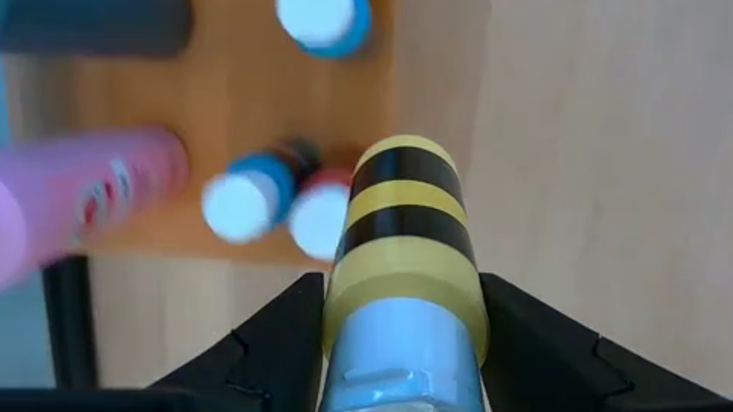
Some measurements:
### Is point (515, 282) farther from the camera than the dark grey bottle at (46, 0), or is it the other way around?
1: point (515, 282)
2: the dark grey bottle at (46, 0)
1

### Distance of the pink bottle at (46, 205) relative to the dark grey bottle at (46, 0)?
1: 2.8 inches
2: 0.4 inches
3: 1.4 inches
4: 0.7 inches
1

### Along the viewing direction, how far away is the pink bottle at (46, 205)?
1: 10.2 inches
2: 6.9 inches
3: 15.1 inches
2

